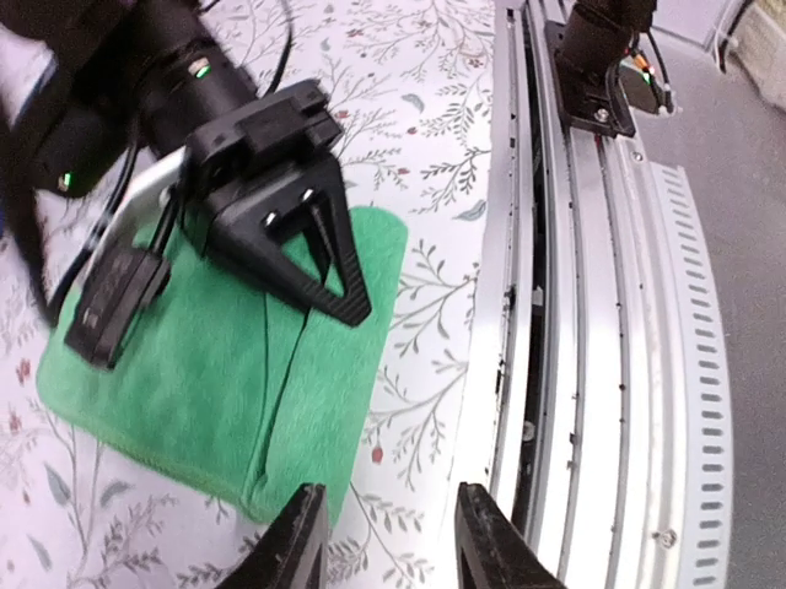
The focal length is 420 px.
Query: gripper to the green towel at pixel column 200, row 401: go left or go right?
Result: left
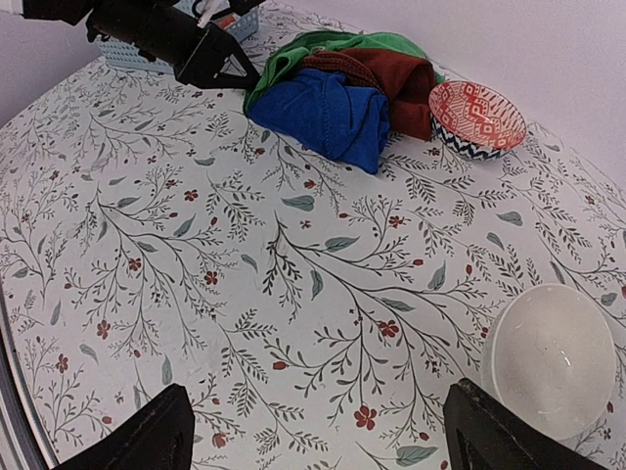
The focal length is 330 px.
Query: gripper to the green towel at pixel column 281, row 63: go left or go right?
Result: left
